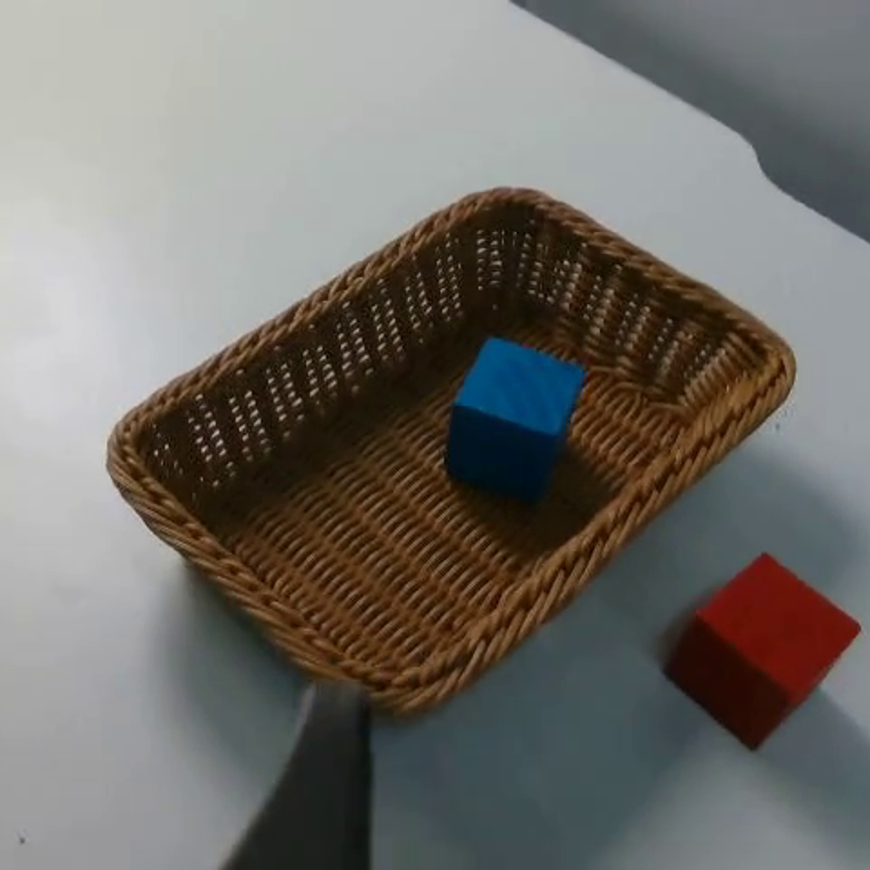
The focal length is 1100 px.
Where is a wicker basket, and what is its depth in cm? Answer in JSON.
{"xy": [287, 463], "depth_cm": 55.3}
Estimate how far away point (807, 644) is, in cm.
44.8
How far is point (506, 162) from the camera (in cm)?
73.5
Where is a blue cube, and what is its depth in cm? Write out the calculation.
Location: (515, 399)
Endpoints: (487, 488), (533, 350)
Apparent size = √((533 − 487)² + (488 − 350)²) = 145 px
True size ≈ 7.0 cm
Distance = focal length × true size / apparent size = 1100 × 7.0 / 145 = 53.1 cm
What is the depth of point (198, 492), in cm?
53.0
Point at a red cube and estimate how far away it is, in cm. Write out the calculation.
Location: (753, 653)
Endpoints: (704, 708), (809, 588)
Apparent size = √((809 − 704)² + (708 − 588)²) = 159 px
True size ≈ 6.7 cm
Distance = focal length × true size / apparent size = 1100 × 6.7 / 159 = 46.4 cm
